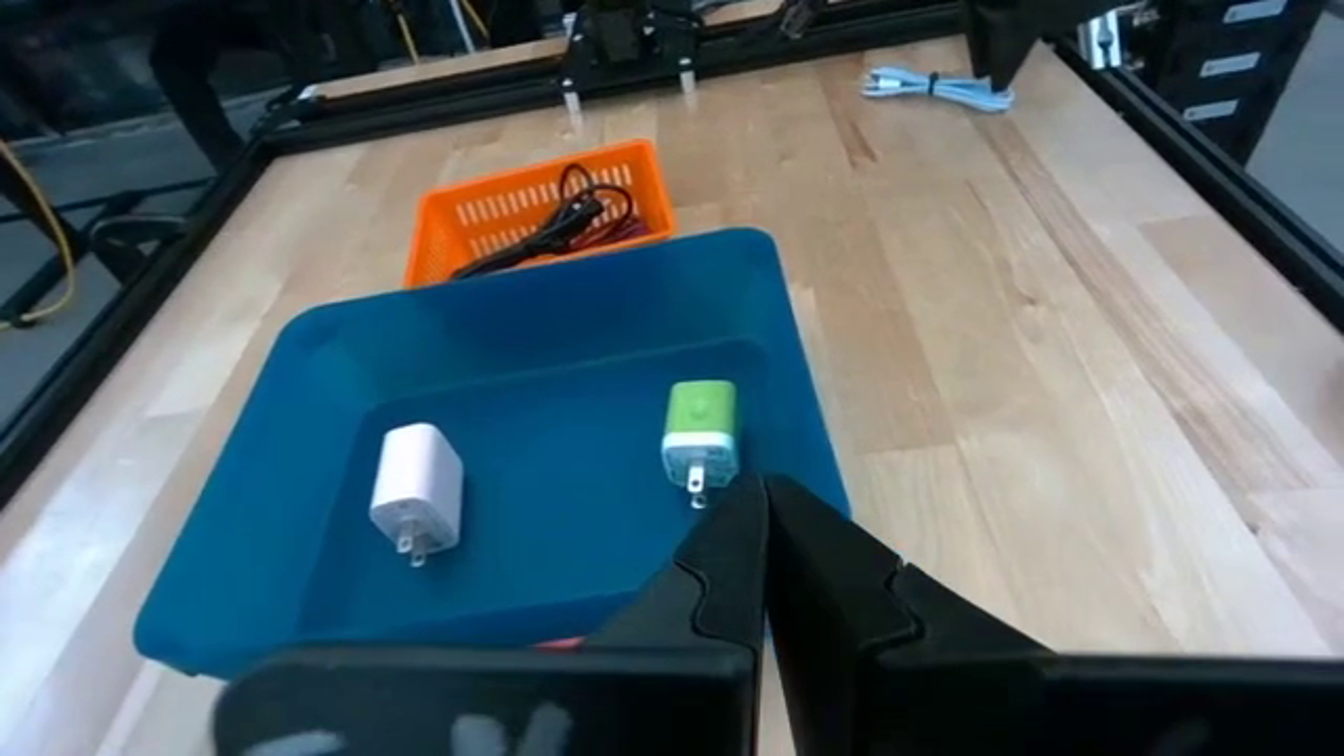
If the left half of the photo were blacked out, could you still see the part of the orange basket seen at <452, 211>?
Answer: no
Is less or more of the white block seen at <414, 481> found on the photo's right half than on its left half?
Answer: less
